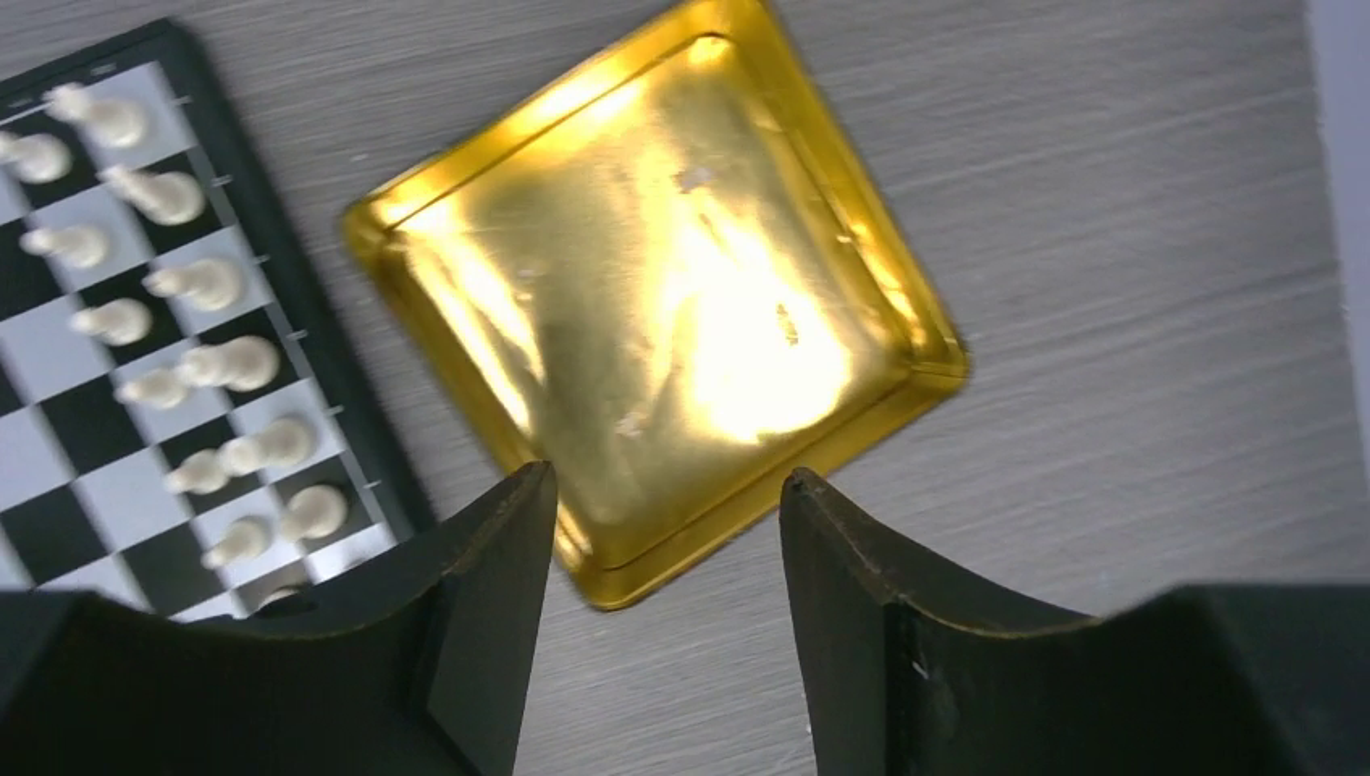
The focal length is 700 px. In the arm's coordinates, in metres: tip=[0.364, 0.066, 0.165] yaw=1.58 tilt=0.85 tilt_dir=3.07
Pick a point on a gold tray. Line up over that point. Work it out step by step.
Gold tray: pixel (640, 262)
Where the gripper would land: (638, 429)
Offset right in the image ~ 0.002 m
Offset up in the image ~ 0.069 m
Image right, in the arm's axes = (cos(yaw), sin(yaw)) = (cos(1.58), sin(1.58)) = (-0.009, 1.000)
Image up, in the arm's axes = (-sin(yaw), cos(yaw)) = (-1.000, -0.009)
Move = offset right * image right + offset up * image up = 0.002 * (-0.009, 1.000) + 0.069 * (-1.000, -0.009) = (-0.069, 0.001) m
Goal = tip + move = (0.364, 0.066) + (-0.069, 0.001) = (0.295, 0.067) m
Length of the move = sqrt((-0.069)**2 + 0.001**2) = 0.069 m
Lined up before moving (within 0.02 m)? 0.069 >= 0.02, so no
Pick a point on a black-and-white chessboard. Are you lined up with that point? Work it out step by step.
Black-and-white chessboard: pixel (102, 532)
Where the gripper would land: (638, 429)
Offset right in the image ~ -0.206 m
Offset up in the image ~ -0.037 m
Image right, in the arm's axes = (cos(yaw), sin(yaw)) = (cos(1.58), sin(1.58)) = (-0.009, 1.000)
Image up, in the arm's axes = (-sin(yaw), cos(yaw)) = (-1.000, -0.009)
Move = offset right * image right + offset up * image up = -0.206 * (-0.009, 1.000) + (-0.037) * (-1.000, -0.009) = (0.039, -0.206) m
Goal = tip + move = (0.364, 0.066) + (0.039, -0.206) = (0.403, -0.140) m
Length of the move = sqrt(0.039**2 + (-0.206)**2) = 0.210 m
Lined up (within 0.02 m)? 0.210 >= 0.02, so no
